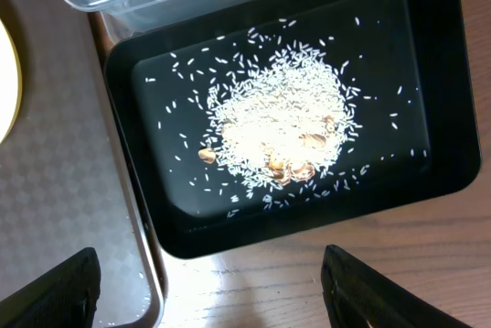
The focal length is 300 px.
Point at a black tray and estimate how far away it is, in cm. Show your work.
Location: (407, 39)
Edges: (127, 154), (467, 68)
Size in the image = √((467 - 127)² + (154 - 68)²) = 351 px
Physical size ≈ 28.0 cm
Distance from the camera = focal length · physical size / size in the image = 300 · 28.0 / 351 = 23.9 cm
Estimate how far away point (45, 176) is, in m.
0.287
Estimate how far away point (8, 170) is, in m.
0.287
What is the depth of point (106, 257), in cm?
30.0
